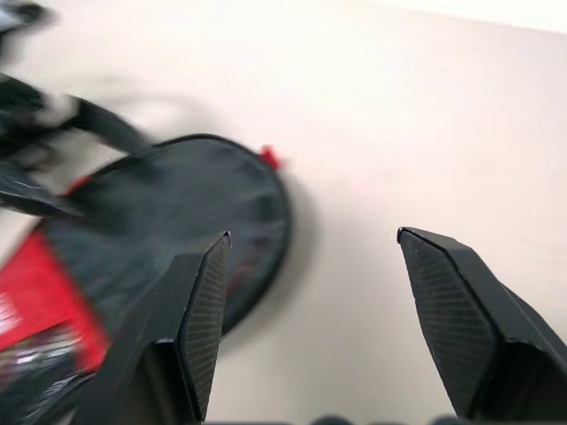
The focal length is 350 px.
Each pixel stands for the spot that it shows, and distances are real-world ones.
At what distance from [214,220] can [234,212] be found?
0.043 ft

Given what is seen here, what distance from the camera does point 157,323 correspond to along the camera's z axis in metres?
0.062

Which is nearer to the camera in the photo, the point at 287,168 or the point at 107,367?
the point at 107,367

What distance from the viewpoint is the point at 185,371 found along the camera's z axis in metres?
0.063

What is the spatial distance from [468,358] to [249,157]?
7.62 inches

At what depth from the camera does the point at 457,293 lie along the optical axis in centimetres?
7.2

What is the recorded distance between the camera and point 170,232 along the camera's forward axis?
0.710 ft

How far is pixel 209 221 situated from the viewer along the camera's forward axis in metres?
0.217

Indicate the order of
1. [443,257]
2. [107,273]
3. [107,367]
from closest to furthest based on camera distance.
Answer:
[107,367] < [443,257] < [107,273]

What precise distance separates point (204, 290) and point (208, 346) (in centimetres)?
1.3

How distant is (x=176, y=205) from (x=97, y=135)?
8.9 cm

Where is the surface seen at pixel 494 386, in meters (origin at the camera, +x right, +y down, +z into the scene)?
(0.038, 0.032, 0.064)

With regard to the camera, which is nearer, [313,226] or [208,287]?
[208,287]

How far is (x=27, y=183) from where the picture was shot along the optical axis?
0.648ft

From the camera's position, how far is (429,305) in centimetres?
8.7

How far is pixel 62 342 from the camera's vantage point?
18.7cm

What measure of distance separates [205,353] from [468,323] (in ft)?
0.174

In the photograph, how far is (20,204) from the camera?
19.5cm

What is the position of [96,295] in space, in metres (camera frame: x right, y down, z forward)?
(-0.107, 0.048, 0.200)

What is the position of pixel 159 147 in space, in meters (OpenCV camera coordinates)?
(-0.089, -0.047, 0.252)

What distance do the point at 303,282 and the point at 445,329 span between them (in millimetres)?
121

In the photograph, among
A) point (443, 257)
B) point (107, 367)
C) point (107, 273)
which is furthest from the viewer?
point (107, 273)

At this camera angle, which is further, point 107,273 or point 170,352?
point 107,273
